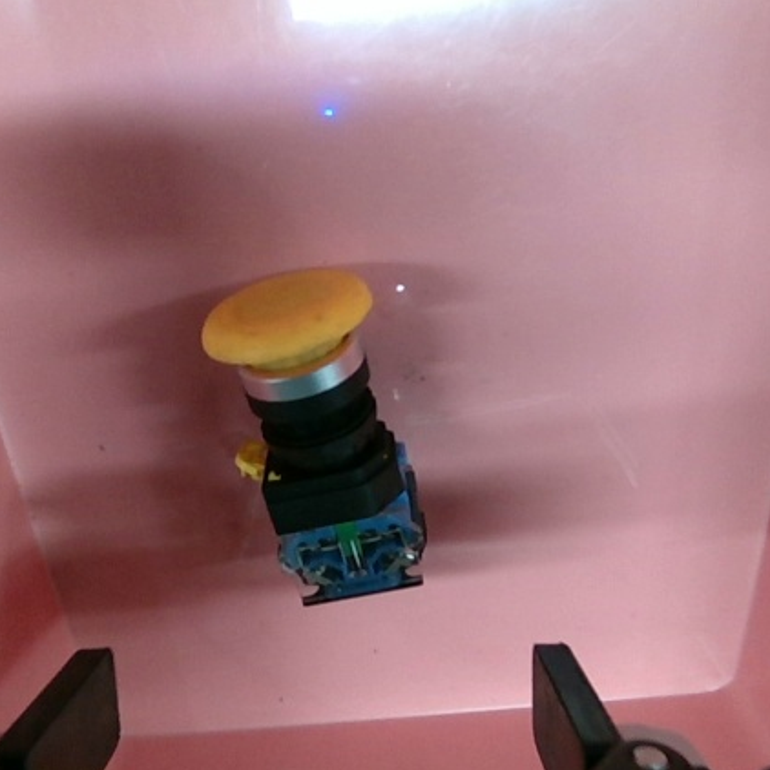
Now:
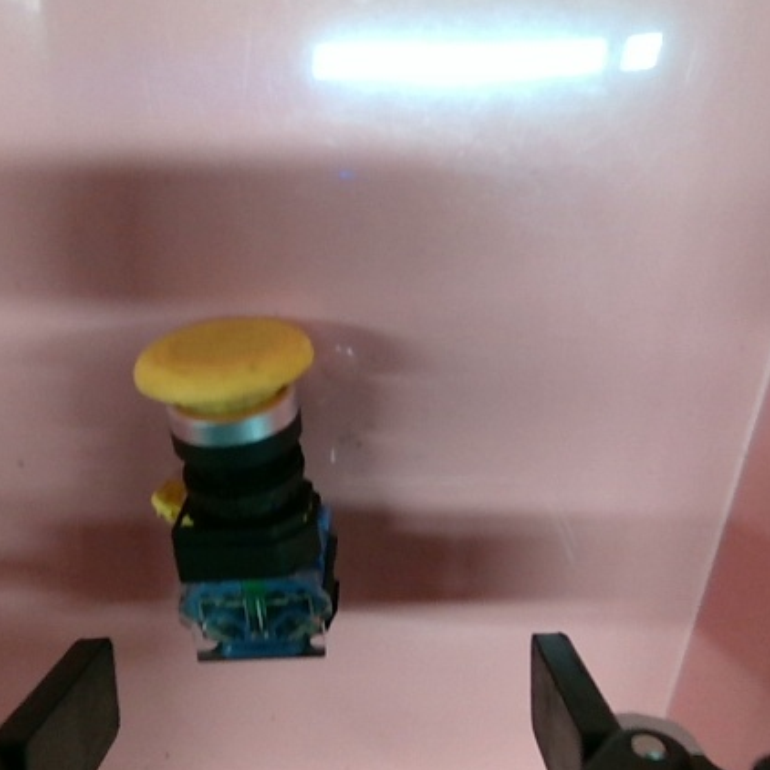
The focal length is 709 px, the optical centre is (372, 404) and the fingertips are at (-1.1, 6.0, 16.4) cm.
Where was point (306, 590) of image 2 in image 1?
[396, 525]
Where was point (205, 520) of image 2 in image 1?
[291, 473]
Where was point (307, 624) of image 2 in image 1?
[402, 557]
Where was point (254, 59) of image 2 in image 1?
[265, 9]
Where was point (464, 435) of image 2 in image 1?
[525, 354]
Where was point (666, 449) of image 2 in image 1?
[727, 337]
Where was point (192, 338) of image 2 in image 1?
[254, 298]
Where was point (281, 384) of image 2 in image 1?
[347, 330]
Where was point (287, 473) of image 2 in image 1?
[362, 416]
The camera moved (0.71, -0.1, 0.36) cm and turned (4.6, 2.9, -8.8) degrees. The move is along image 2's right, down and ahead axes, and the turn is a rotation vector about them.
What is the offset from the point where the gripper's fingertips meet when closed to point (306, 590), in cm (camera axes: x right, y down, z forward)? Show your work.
Same point in image 1: (396, 525)
Lens distortion: small
Corrected for the turn = (396, 525) rotated by (-4.6, -2.9, 8.8) degrees = (337, 584)
Disparity in x = 337 - 306 = 31 px
Pixels from centre = 337 - 372 = -35 px
Depth = (focal length * move right - pixels from centre * move ahead) / disparity = (709 * 0.71 - (-35) * 0.36) / 31 = (503.39 - (-12.6)) / 31 = 515.99 / 31 = 16.6 cm
Right of the camera = (x - centre x) * depth / focal length = (306 - 372) * 16.6 / 709 = -1.5 cm
Down from the camera = (y - centre y) * depth / focal length = (590 - 404) * 16.6 / 709 = 4.4 cm
Offset = (right, down, depth) - fingertips = (-1.5, 4.4, 16.6) - (-1.1, 6.0, 16.4) = (-0.4, -1.6, 0.2) cm
Would closing now pinch that exact spot? maybe
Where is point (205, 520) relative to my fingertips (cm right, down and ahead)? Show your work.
Same point in image 1: (291, 473)
Lens distortion: small
Corrected for the turn = (291, 473) rotated by (-4.6, -2.9, 8.8) degrees = (239, 515)
Disparity in x = 239 - 205 = 34 px
Pixels from centre = 239 - 372 = -133 px
Depth = (focal length * move right - pixels from centre * move ahead) / disparity = (709 * 0.71 - (-133) * 0.36) / 34 = (503.39 - (-47.88)) / 34 = 551.27 / 34 = 16.2 cm
Right of the camera = (x - centre x) * depth / focal length = (205 - 372) * 16.2 / 709 = -3.8 cm
Down from the camera = (y - centre y) * depth / focal length = (520 - 404) * 16.2 / 709 = 2.7 cm
Offset = (right, down, depth) - fingertips = (-3.8, 2.7, 16.2) - (-1.1, 6.0, 16.4) = (-2.7, -3.3, -0.2) cm
Would closing now pinch that exact spot? no
